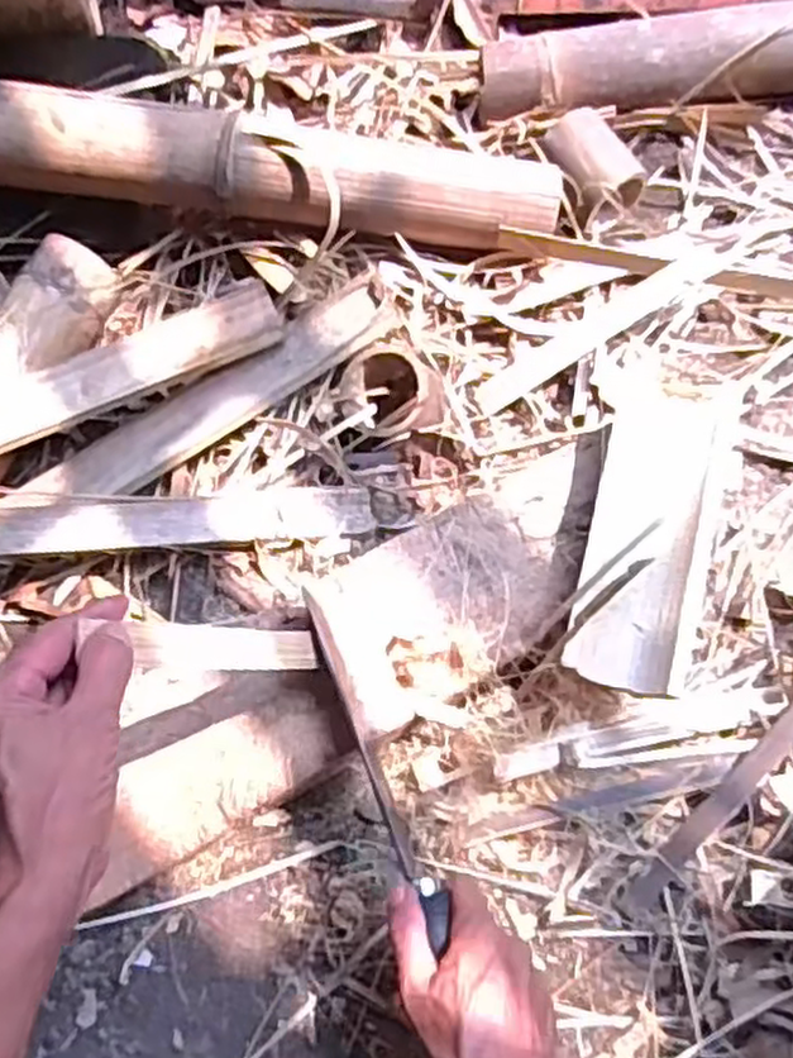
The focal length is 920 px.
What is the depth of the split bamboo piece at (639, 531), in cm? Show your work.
Endpoints: (685, 402), (620, 690)
Actual size ≈ 20.2 cm
Apparent size = √((685 − 620)² + (690 − 402)²) = 295 px
Distance = focal length × actual size ÷ apparent size = 920 × 20.2 ÷ 295 = 63.0 cm
